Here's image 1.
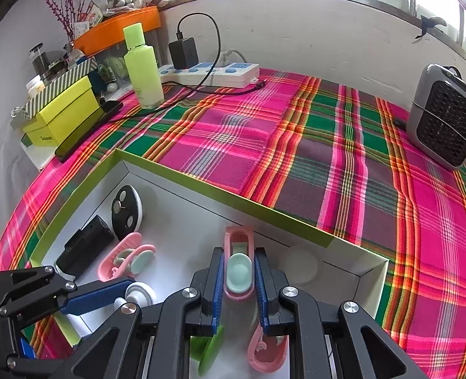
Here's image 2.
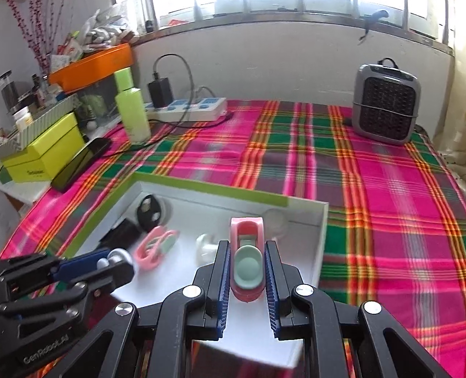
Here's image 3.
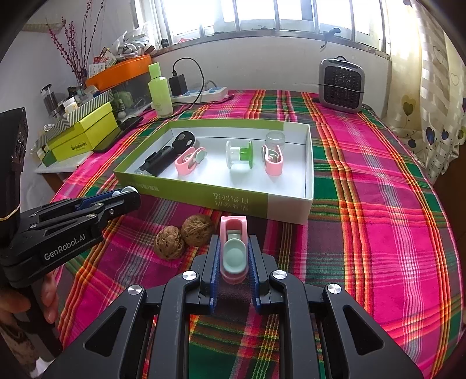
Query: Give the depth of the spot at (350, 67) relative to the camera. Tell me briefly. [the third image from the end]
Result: Roughly 32.9 centimetres.
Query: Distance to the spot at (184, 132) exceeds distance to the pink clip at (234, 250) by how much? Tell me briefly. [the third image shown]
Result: Roughly 16.0 centimetres farther from the camera.
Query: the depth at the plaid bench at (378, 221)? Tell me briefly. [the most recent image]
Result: 14.3 centimetres or so.
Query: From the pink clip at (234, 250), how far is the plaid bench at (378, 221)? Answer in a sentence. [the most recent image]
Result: They're about 16.0 centimetres apart.
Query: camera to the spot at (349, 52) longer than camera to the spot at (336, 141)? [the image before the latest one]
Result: yes
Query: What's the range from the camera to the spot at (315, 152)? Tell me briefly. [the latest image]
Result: Estimated at 23.7 centimetres.
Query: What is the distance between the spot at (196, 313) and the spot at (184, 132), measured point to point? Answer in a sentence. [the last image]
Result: That's roughly 26.0 centimetres.
